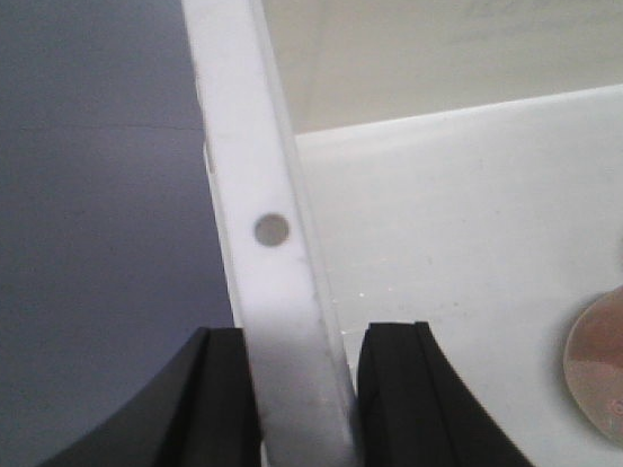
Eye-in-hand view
I'm trying to figure out how much farther back the point at x=563, y=149 is than the point at x=411, y=401. Any idea, in inches? Tell me briefly.
Answer: It's 11.1 inches farther away.
I'm trying to figure out how much farther back the point at x=409, y=73 is than the point at x=412, y=5. Any idea, in inches? Tell me briefly.
Answer: It's 2.3 inches farther away.
I'm trying to figure out how much farther back the point at x=316, y=143 is than the point at x=590, y=376. Any idea, in inches? Tell me briefly.
Answer: It's 3.2 inches farther away.
Quick sanity check: the point at x=448, y=33 more than 26 inches out from the camera? Answer yes or no.
Answer: No.
